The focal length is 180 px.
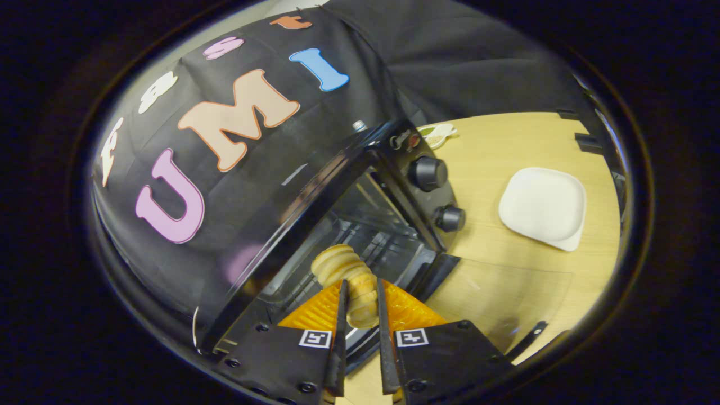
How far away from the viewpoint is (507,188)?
0.738ft

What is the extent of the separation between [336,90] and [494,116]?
587 millimetres

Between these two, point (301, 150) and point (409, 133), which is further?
point (301, 150)

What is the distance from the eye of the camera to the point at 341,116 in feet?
2.048

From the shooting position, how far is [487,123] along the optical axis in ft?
1.204

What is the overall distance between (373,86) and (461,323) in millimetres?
932

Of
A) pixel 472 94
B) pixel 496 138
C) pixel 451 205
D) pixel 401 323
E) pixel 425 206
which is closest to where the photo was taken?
pixel 401 323

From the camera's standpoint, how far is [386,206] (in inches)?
7.22

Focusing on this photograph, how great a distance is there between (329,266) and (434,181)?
123 mm

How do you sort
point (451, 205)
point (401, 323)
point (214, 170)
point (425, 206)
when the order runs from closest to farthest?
point (401, 323) → point (425, 206) → point (451, 205) → point (214, 170)

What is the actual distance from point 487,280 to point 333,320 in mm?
187

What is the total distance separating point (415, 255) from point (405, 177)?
11.0 cm

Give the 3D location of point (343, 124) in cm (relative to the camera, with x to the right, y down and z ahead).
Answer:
(-7.8, -37.9, 63.5)

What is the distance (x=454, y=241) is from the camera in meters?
0.246

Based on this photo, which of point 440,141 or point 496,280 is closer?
point 496,280

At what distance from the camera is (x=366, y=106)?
2.193 feet

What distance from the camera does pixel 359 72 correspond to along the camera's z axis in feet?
1.994

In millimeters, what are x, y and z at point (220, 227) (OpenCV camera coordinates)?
(-463, 65, 463)

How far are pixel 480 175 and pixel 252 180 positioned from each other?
613 mm

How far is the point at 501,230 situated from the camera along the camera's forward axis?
204mm

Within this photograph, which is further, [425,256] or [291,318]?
[425,256]

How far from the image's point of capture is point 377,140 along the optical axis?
0.124 m

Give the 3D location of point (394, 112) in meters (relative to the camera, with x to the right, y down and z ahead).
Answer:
(0.146, -0.531, 0.749)
